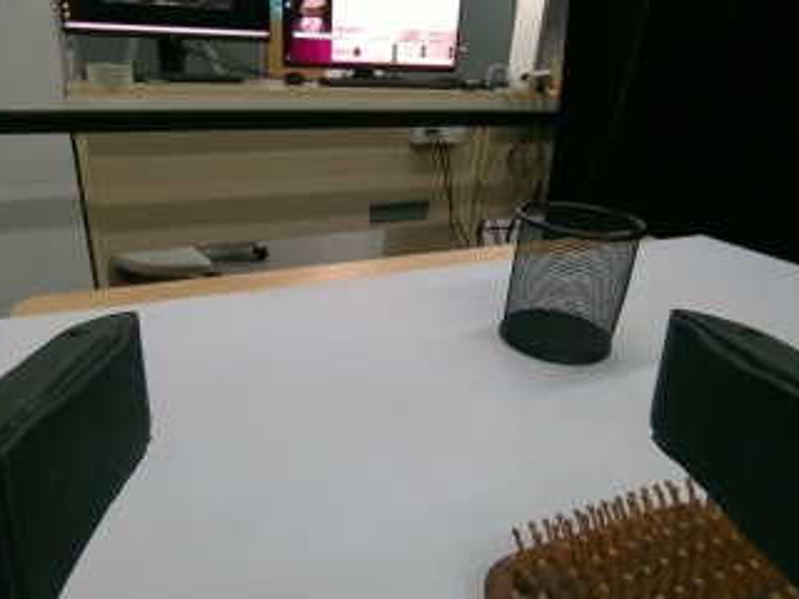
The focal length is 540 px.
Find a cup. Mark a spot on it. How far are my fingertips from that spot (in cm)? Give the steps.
Where the fingertips would meet: at (386, 335), depth ~ 11.4 cm
Cup: at (575, 238), depth ~ 35.0 cm
Ahead = object depth - fingertip depth = 35.0 - 11.4 = 23.6 cm
Right of the fingertips ~ 14.3 cm
Down from the fingertips ~ -4.7 cm
Distance = sqrt(ahead**2 + right**2 + down**2) = sqrt(23.6**2 + 14.3**2 + (-4.7)**2) = 28.0 cm
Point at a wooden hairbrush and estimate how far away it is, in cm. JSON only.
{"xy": [575, 562], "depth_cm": 21.0}
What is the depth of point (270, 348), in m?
0.396
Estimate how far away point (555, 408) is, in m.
0.336
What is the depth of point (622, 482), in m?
0.276
